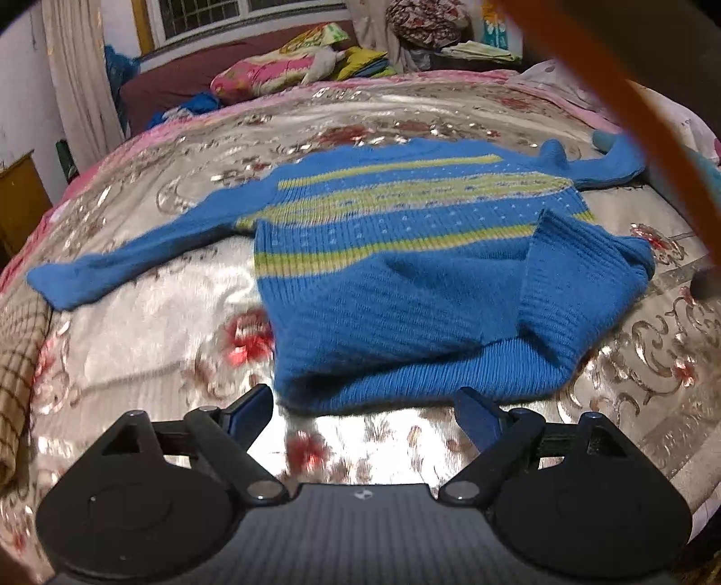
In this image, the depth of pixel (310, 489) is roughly 0.06 m.
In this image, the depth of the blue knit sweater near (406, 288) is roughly 0.18 m.
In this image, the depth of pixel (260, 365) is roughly 0.21 m.
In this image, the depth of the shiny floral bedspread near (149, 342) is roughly 0.22 m.
